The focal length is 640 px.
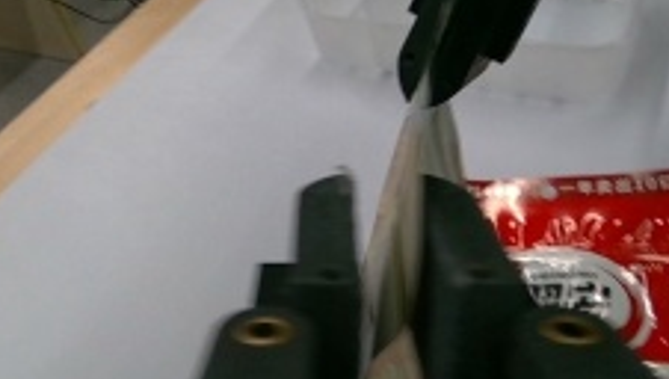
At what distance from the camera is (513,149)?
39.9 centimetres

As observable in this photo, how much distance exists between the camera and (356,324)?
8.0 cm

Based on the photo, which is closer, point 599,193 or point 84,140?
point 599,193

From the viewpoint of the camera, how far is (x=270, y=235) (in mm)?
383

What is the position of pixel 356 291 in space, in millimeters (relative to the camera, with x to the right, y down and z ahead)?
(3, 13, 79)

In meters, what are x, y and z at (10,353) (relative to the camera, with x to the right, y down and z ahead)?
(-0.183, 0.093, 0.354)

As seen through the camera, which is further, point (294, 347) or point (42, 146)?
point (42, 146)

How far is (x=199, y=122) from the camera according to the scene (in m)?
0.469

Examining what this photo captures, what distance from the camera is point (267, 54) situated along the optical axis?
51.4 centimetres

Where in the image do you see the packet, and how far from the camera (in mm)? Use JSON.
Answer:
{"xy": [398, 267], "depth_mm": 88}

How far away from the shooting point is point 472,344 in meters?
0.077

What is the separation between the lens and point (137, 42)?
59.5 cm

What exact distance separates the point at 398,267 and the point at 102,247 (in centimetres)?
34.9

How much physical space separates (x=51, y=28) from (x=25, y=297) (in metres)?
1.434

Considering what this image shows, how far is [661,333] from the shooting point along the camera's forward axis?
294mm

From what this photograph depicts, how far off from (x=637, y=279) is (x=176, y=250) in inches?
9.98

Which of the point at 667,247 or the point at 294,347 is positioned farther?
the point at 667,247

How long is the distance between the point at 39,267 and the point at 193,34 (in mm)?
253
